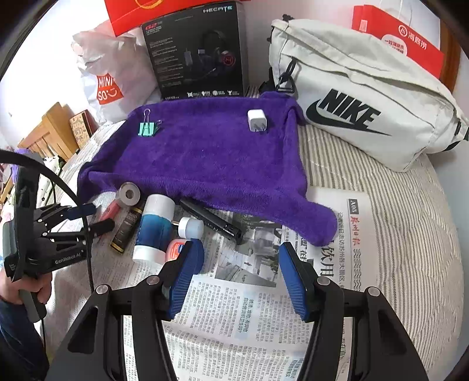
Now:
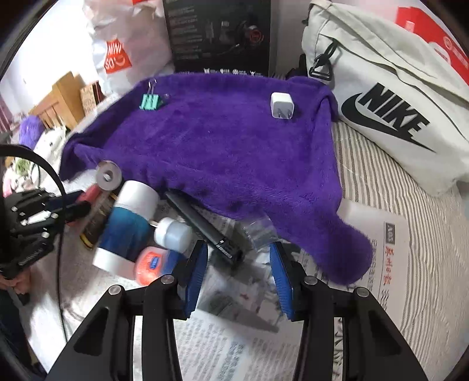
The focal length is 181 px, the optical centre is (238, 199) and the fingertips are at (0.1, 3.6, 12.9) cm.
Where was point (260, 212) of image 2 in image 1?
[250, 204]
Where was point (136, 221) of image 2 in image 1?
[162, 222]
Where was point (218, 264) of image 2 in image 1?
[226, 243]
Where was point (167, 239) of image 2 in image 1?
[187, 232]
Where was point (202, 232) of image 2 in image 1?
[212, 222]
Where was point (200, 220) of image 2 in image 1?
[208, 215]
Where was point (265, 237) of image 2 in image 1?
[256, 221]
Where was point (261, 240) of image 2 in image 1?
[254, 224]
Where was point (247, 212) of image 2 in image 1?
[241, 205]
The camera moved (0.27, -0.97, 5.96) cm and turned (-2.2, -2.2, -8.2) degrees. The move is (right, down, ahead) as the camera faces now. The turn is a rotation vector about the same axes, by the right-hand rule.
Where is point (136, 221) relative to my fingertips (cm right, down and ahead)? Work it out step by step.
In image 1: (162, 222)
Lens distortion: too large to triangulate
Estimated depth ≈ 12.0 cm
Right of the camera ≈ -7.7 cm
Down from the camera ≈ 1.6 cm
From the fingertips = (right, down, depth) - fingertips = (-7.7, 1.6, 12.0) - (0.1, 3.6, 12.9) = (-7.8, -2.0, -0.9) cm
Would closing now pinch that exact spot? no
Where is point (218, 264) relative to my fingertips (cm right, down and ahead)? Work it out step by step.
In image 1: (226, 243)
Lens distortion: small
Without the rotation = (226, 243) rotated by (2.2, 2.2, 8.2) degrees = (227, 234)
Shift in y = 234 - 264 = -30 px
Pixels from centre = 234 - 199 = 35 px
Depth = (focal length · move down - pixels from centre · move ahead) / shift = (181 · (-0.97) - 35 · 5.96) / (-30) = (-175.57 - 208.6) / (-30) = -384.17 / (-30) = 12.8 cm
Right of the camera ≈ -1.4 cm
Down from the camera ≈ 4.8 cm
From the fingertips = (right, down, depth) - fingertips = (-1.4, 4.8, 12.8) - (0.1, 3.6, 12.9) = (-1.5, 1.2, -0.1) cm
Would closing now pinch that exact spot? maybe
